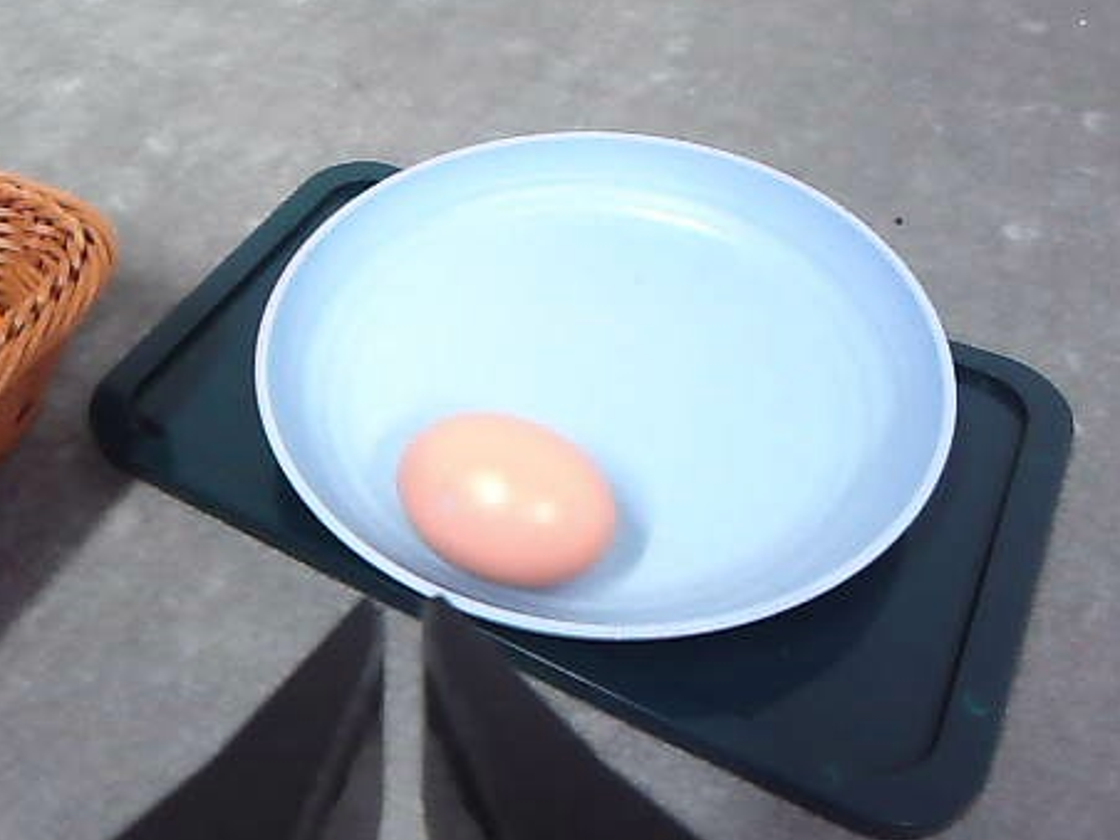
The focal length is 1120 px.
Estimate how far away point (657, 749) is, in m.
0.27
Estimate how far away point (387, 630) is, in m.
0.11
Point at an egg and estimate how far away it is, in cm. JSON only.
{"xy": [501, 494], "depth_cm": 27.8}
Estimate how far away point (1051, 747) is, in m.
0.27
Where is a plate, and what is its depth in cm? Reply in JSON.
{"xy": [660, 301], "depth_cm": 36.8}
